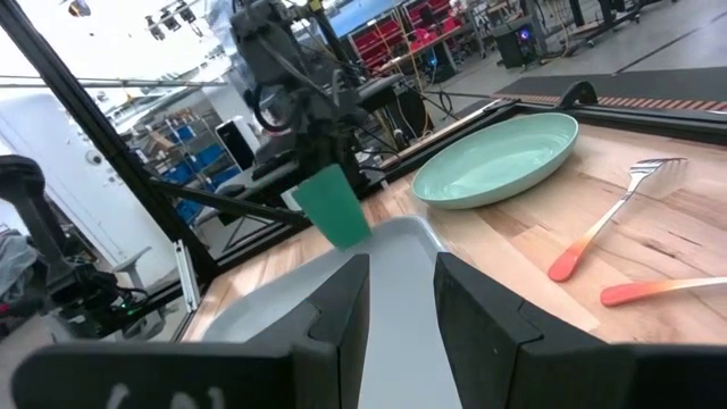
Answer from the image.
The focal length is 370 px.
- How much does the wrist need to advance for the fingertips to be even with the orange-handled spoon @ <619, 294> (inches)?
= 5.6
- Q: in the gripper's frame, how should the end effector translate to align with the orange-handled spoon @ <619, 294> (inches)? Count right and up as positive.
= (7.1, -4.1)
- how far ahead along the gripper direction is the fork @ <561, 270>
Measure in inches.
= 7.5
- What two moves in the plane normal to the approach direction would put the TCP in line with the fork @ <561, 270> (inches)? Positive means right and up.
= (6.4, -4.5)
